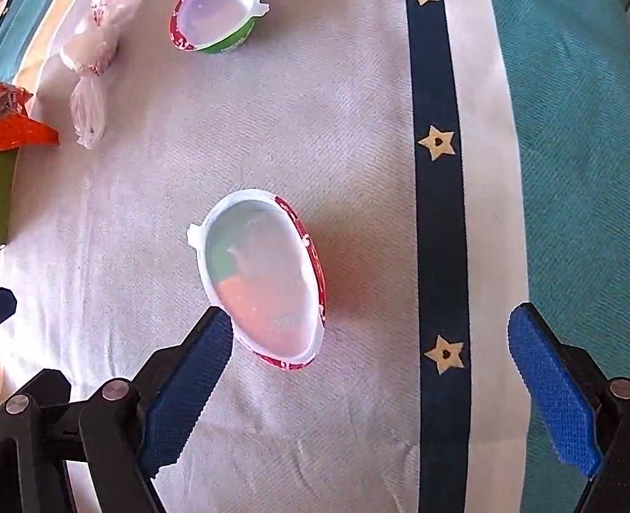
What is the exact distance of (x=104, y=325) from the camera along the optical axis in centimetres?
19.5

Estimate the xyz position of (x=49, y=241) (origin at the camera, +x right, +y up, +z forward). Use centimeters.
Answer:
(-18.1, 0.4, 21.6)

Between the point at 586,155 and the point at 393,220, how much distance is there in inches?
3.70

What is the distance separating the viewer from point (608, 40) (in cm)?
13.2

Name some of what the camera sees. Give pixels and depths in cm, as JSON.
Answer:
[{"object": "oval cup", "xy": [265, 280], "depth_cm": 16.7}]

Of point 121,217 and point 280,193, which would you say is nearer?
point 280,193

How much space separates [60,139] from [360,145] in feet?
0.714

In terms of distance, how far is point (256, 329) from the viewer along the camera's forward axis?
15.9 cm

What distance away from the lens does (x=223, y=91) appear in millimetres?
189

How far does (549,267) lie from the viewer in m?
0.138

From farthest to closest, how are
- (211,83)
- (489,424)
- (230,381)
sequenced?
(211,83) > (230,381) > (489,424)

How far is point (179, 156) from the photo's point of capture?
19.2 centimetres

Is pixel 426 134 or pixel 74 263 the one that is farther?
pixel 74 263

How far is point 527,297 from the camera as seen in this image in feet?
0.458

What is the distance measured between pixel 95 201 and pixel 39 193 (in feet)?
0.233

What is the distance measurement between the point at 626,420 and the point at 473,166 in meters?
0.121

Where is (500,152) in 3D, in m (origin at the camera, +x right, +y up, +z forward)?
(0.079, 0.043, 0.147)

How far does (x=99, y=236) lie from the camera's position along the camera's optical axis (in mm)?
202
